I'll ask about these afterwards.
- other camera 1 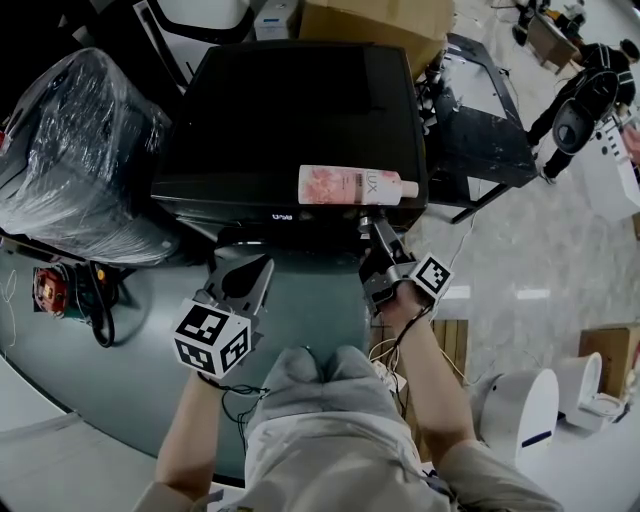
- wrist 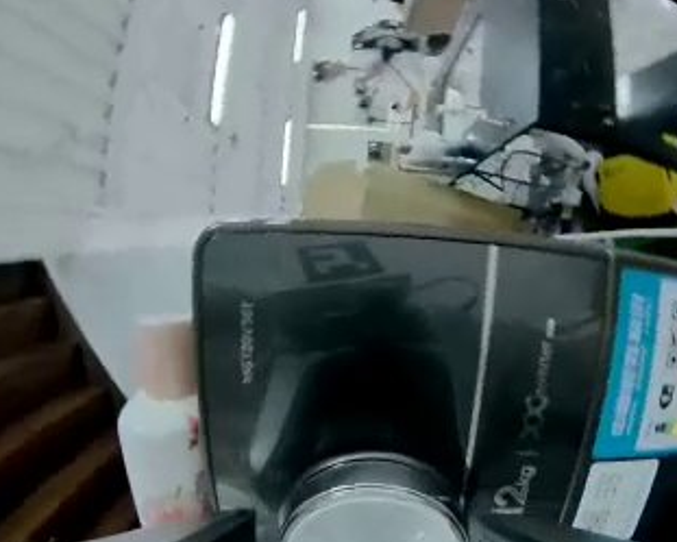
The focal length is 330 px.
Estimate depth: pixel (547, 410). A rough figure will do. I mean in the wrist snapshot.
9 centimetres
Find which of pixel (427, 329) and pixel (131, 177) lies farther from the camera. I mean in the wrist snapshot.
pixel (131, 177)
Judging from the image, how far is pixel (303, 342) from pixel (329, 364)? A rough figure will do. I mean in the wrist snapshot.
1 centimetre
